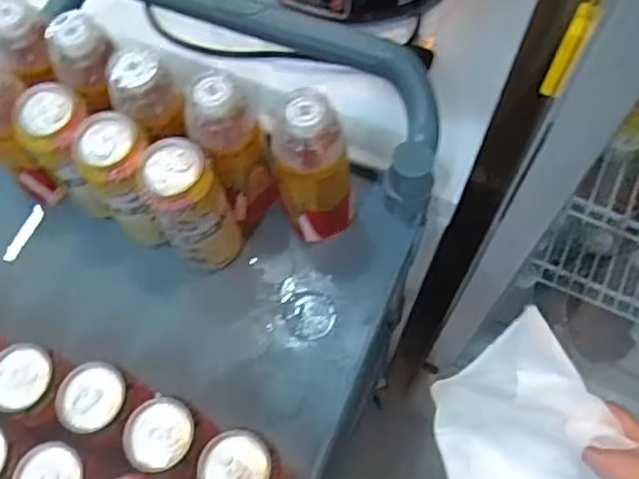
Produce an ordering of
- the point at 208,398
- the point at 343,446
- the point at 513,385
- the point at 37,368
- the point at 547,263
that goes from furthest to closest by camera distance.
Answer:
the point at 343,446
the point at 547,263
the point at 208,398
the point at 37,368
the point at 513,385

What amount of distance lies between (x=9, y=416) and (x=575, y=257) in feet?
2.281

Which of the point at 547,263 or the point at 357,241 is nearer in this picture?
the point at 357,241

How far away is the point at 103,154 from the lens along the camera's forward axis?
568 millimetres

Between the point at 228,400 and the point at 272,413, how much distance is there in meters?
0.044

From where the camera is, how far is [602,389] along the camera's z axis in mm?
1195

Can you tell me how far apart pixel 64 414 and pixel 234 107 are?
0.288 m

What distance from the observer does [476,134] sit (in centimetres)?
75.3

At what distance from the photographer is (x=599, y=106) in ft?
1.649

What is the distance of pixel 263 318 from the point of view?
2.209ft

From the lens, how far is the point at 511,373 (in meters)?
0.349

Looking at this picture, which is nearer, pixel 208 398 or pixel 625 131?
pixel 208 398

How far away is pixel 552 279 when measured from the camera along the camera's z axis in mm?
912

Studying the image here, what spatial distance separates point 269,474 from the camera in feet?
1.664

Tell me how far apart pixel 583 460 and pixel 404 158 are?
0.369 m

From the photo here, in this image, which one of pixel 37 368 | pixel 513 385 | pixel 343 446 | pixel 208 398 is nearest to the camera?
pixel 513 385

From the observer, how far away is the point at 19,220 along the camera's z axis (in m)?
0.697

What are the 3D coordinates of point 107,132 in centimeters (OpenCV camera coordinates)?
(-17.9, -9.1, 56.6)

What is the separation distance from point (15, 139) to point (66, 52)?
0.090 metres

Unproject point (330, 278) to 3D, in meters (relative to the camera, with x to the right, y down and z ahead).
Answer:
(0.011, 0.039, 0.680)

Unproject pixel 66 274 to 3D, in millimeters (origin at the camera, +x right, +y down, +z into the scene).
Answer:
(-256, 35, 676)

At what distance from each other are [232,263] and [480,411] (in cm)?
37.0
